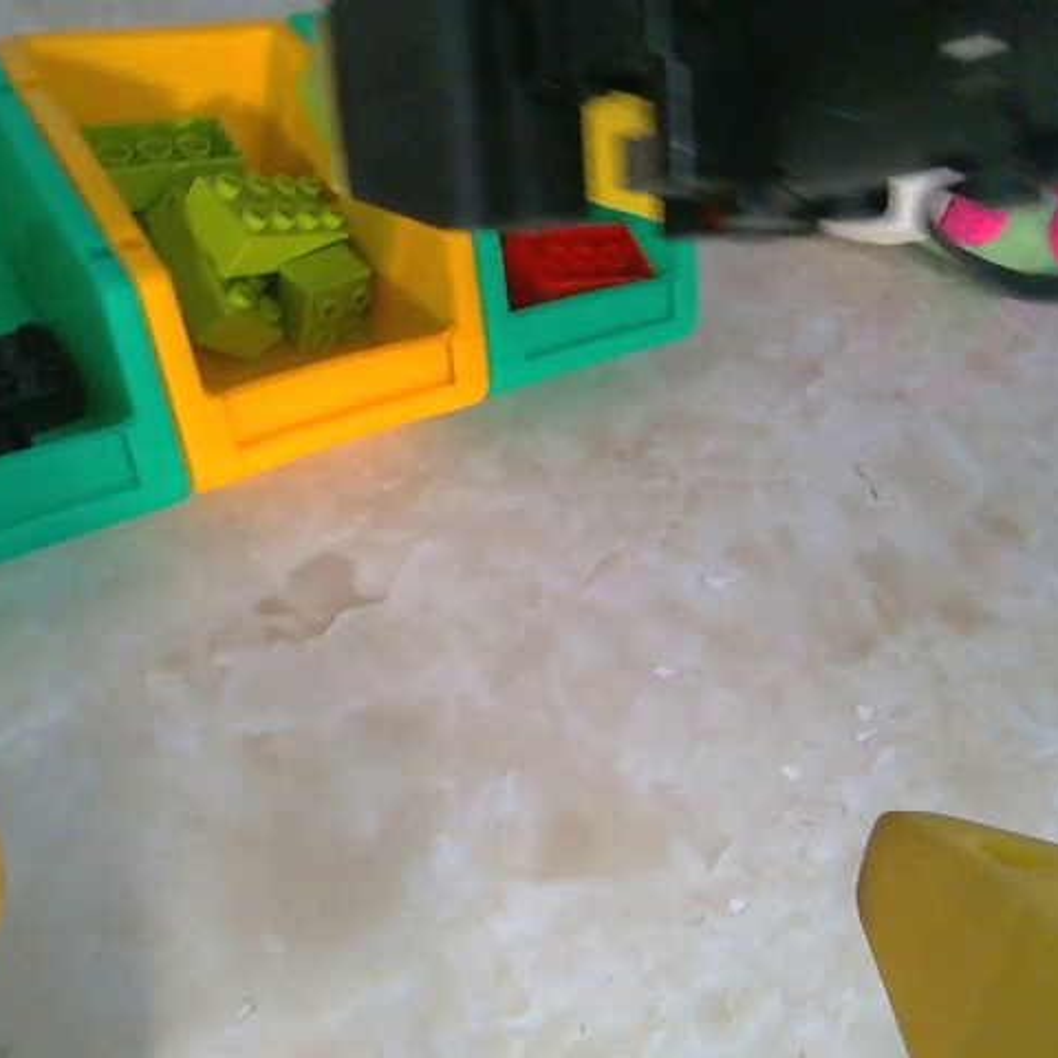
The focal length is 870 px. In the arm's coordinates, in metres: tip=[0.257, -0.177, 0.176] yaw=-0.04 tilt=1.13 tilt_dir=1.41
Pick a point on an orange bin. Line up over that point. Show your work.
Orange bin: pixel (276, 408)
Where the gripper would land: (261, 1052)
Error right in the image ≈ -0.021 m
Error up in the image ≈ 0.176 m
Image right, in the arm's axes = (cos(yaw), sin(yaw)) = (cos(-0.04), sin(-0.04)) = (0.999, -0.040)
Image up, in the arm's axes = (-sin(yaw), cos(yaw)) = (0.040, 0.999)
Move = error right × image right + error up × image up = -0.021 × (0.999, -0.040) + 0.176 × (0.040, 0.999) = (-0.014, 0.177) m
Target = tip + move = (0.257, -0.177) + (-0.014, 0.177) = (0.243, 0.000) m
Length of the move = √((-0.014)² + 0.177²) = 0.178 m
Already lined up (within 0.02 m)? 0.178 ≥ 0.02, so no
